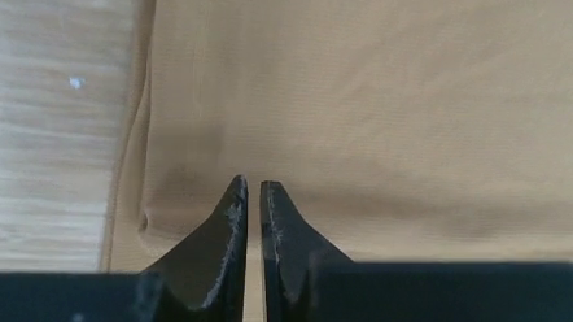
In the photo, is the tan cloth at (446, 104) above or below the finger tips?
above
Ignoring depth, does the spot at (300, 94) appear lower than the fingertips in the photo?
no
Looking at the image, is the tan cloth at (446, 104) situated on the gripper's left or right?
right
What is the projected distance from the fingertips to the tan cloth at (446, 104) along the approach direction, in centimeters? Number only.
5.2
